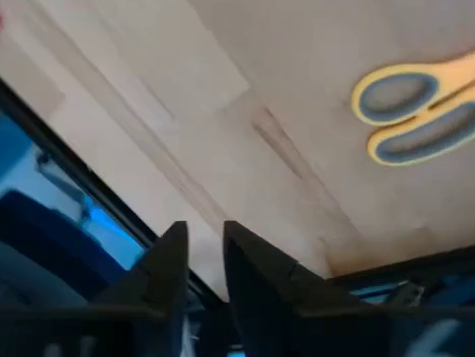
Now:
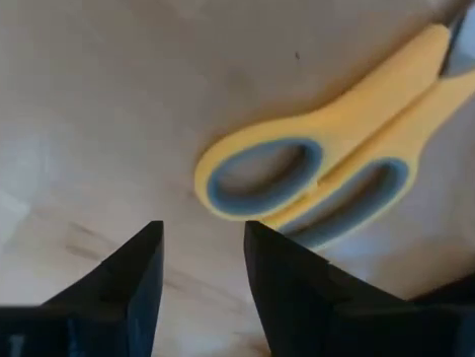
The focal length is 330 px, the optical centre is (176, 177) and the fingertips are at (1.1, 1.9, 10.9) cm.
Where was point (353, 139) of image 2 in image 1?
[458, 83]
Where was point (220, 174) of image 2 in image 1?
[371, 91]
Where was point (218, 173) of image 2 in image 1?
[369, 90]
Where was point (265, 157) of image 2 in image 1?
[402, 85]
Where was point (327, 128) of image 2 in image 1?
[445, 74]
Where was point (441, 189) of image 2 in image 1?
out of view
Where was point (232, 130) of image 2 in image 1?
[388, 65]
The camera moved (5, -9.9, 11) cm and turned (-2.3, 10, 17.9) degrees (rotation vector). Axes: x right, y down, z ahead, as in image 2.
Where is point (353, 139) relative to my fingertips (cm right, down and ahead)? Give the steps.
Match in image 1: (458, 83)
Lens distortion: small
With the camera's turn undone = (458, 83) rotated by (2.3, -10, -17.9) degrees = (336, 14)
Shift in y = 14 - 139 = -125 px
Pixels from centre = 14 - 177 = -163 px
Depth = (focal length × move down - pixels from centre × move ahead) / shift = (330 × (-9.9) - (-163) × 11) / (-125) = (-3267 - (-1793)) / (-125) = -1474 / (-125) = 11.8 cm
Right of the camera = (x - centre x) × depth / focal length = (353 - 176) × 11.8 / 330 = 6.3 cm
Down from the camera = (y - centre y) × depth / focal length = (139 - 177) × 11.8 / 330 = -1.4 cm
From the fingertips = (right, down, depth) - fingertips = (6.3, -1.4, 11.8) - (1.1, 1.9, 10.9) = (5.2, -3.3, 0.9) cm
Between the fingers? no
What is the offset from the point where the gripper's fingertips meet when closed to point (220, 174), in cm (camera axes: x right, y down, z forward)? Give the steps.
Match in image 1: (371, 91)
Lens distortion: small
With the camera's turn undone = (371, 91) rotated by (2.3, -10, -17.9) degrees = (268, 40)
Shift in y = 40 - 174 = -134 px
Pixels from centre = 40 - 177 = -137 px
Depth = (focal length × move down - pixels from centre × move ahead) / shift = (330 × (-9.9) - (-137) × 11) / (-134) = (-3267 - (-1507)) / (-134) = -1760 / (-134) = 13.1 cm
Right of the camera = (x - centre x) × depth / focal length = (220 - 176) × 13.1 / 330 = 1.7 cm
Down from the camera = (y - centre y) × depth / focal length = (174 - 177) × 13.1 / 330 = -0.1 cm
From the fingertips = (right, down, depth) - fingertips = (1.7, -0.1, 13.1) - (1.1, 1.9, 10.9) = (0.6, -2.0, 2.2) cm
Between the fingers? no
